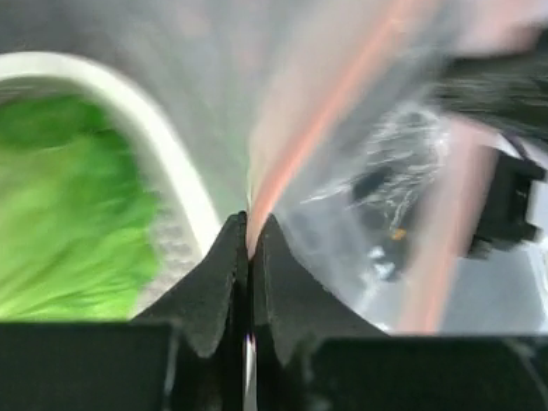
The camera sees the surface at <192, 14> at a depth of 373 millimetres.
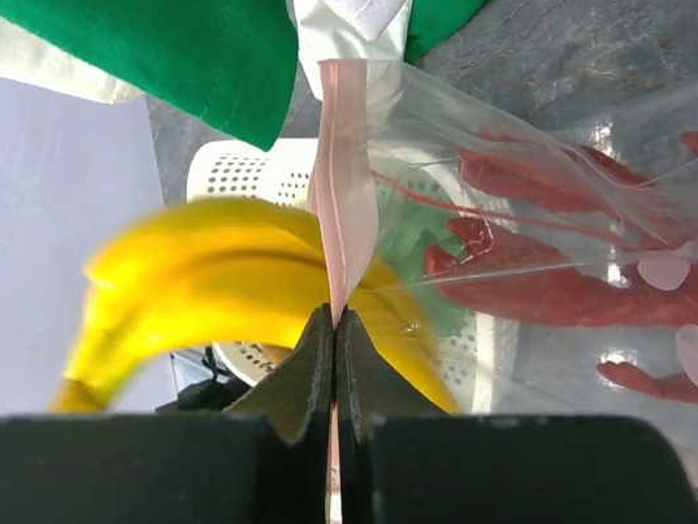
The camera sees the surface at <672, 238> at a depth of 278 millimetres.
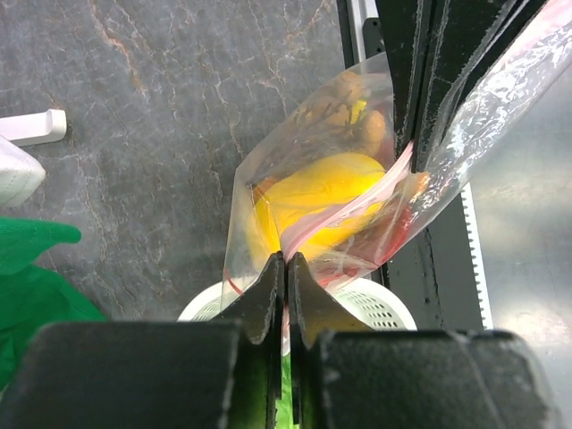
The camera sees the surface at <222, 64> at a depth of 456 millimetres.
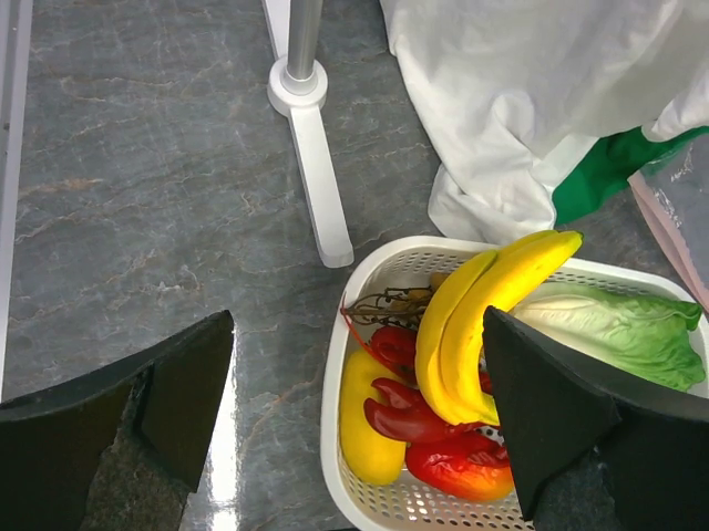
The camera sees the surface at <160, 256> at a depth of 401 millimetres.
